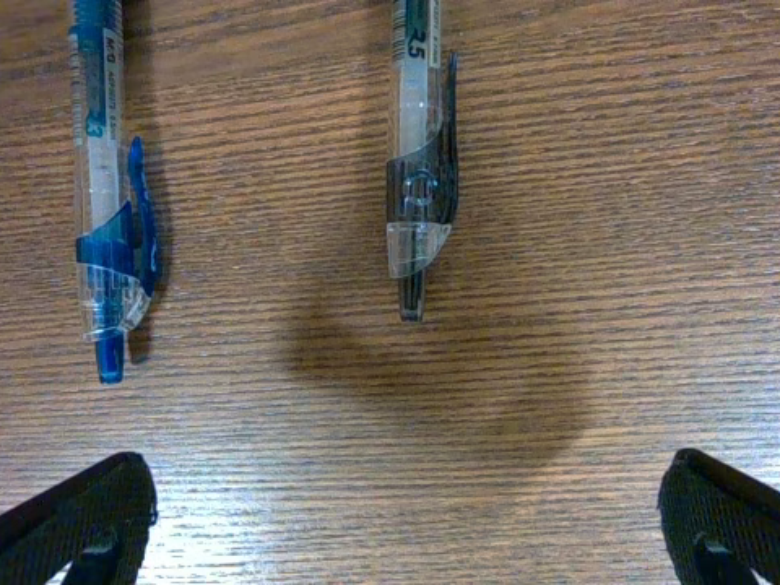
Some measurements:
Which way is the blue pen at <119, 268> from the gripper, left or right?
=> left
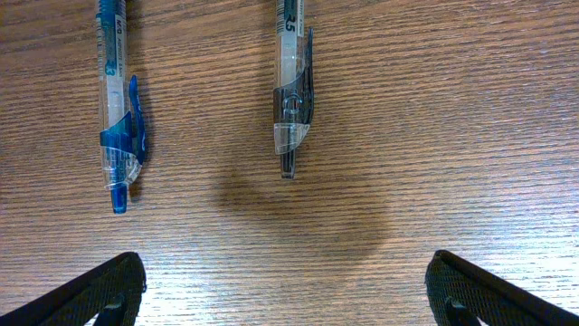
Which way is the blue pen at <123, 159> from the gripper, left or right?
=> left
